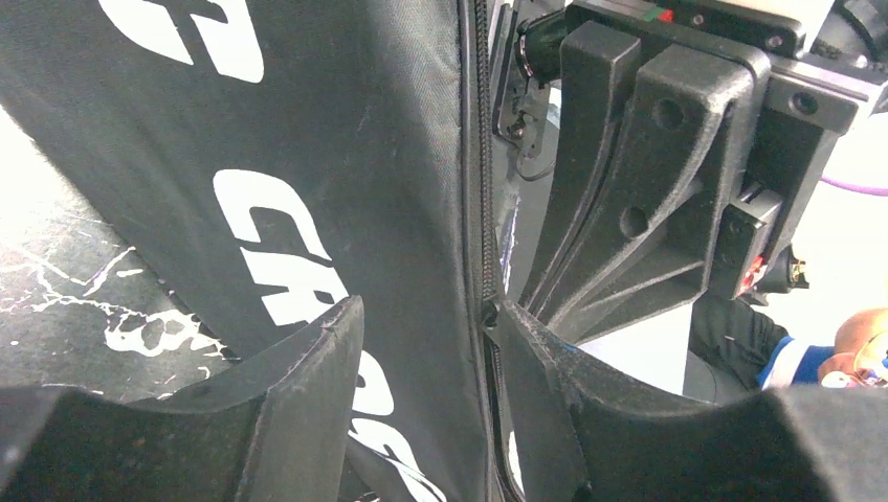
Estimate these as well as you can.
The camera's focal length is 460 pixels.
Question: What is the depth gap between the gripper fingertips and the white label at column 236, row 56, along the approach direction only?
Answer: approximately 78 mm

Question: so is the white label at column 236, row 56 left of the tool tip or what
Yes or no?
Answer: yes

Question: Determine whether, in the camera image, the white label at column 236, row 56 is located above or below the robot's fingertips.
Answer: above

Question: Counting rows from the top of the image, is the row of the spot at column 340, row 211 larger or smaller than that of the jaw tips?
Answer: smaller

